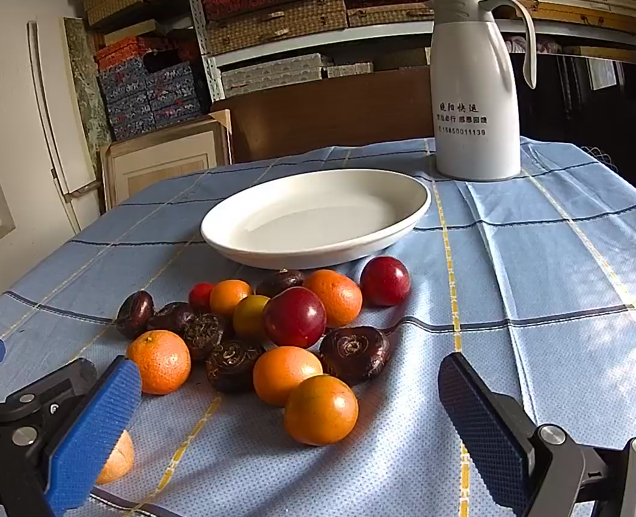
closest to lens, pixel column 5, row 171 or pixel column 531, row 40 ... pixel column 531, row 40
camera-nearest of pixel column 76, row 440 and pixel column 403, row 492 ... pixel column 76, row 440
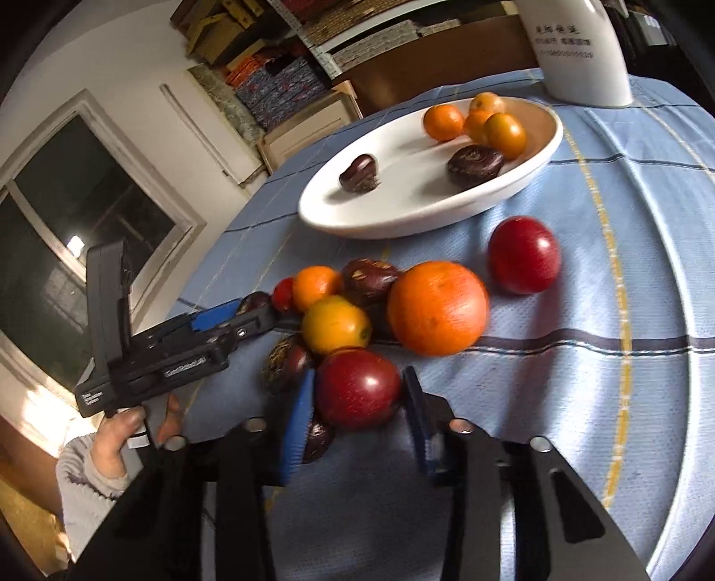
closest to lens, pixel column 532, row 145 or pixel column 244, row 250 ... pixel column 532, row 145
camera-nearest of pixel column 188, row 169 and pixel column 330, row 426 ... pixel column 330, row 426
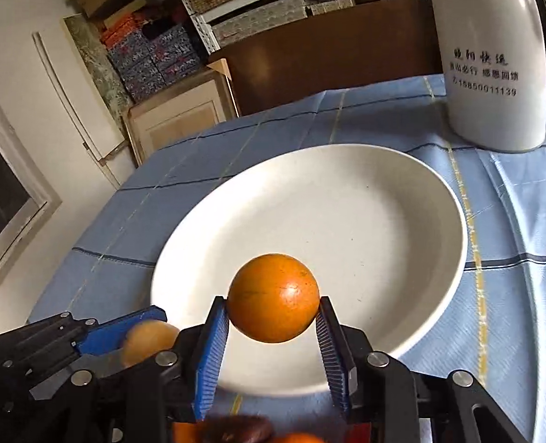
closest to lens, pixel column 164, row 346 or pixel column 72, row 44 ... pixel column 164, row 346
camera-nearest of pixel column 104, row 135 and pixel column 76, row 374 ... pixel column 76, row 374
